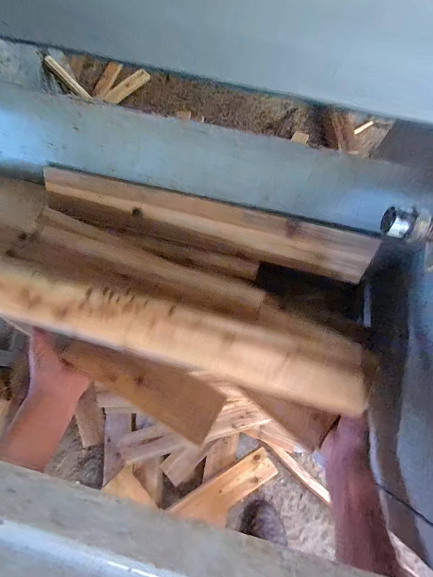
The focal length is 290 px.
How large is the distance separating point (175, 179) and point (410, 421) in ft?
1.381

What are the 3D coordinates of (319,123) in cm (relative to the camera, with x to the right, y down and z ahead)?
(36.9, -59.1, 105.6)

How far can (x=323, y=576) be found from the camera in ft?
0.497

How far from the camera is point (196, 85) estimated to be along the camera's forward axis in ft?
3.603

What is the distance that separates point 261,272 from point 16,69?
62.7 cm

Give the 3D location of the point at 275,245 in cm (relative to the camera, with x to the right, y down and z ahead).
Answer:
(8.6, -6.3, 42.9)

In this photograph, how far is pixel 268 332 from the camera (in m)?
0.355

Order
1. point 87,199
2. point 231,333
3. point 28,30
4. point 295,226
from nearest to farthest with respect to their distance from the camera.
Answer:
point 231,333 < point 295,226 < point 87,199 < point 28,30

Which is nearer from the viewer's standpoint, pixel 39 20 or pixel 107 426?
pixel 39 20

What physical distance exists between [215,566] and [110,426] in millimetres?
717

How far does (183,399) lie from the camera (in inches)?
14.74

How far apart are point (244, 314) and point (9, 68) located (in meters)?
0.657

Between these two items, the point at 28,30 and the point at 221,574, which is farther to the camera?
the point at 28,30

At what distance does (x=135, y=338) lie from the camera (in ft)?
1.111

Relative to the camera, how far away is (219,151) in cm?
33.4

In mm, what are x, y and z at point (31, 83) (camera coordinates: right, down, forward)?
(-391, -435, 623)

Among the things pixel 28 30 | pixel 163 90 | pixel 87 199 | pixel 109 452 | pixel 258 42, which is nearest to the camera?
pixel 87 199

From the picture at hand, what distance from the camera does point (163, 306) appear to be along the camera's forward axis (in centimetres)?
36.2

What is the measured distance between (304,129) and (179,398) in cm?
107.5

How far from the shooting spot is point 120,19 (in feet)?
2.817

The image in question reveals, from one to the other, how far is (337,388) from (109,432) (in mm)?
658

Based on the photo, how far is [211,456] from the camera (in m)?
0.741

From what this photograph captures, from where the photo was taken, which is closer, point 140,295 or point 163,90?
point 140,295
